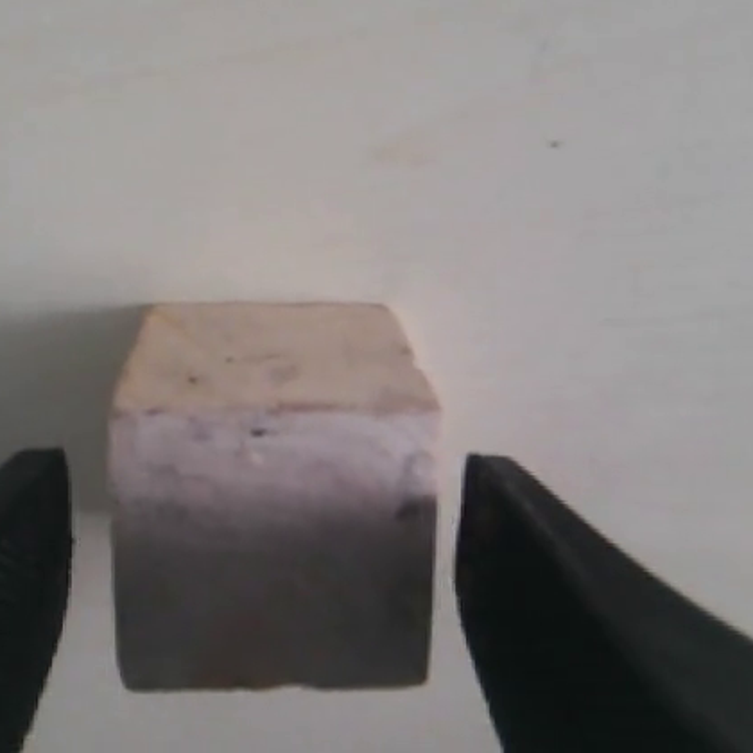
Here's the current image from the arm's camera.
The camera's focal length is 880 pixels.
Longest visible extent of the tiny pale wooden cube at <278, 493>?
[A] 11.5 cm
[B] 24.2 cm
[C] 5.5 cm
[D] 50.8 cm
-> [C]
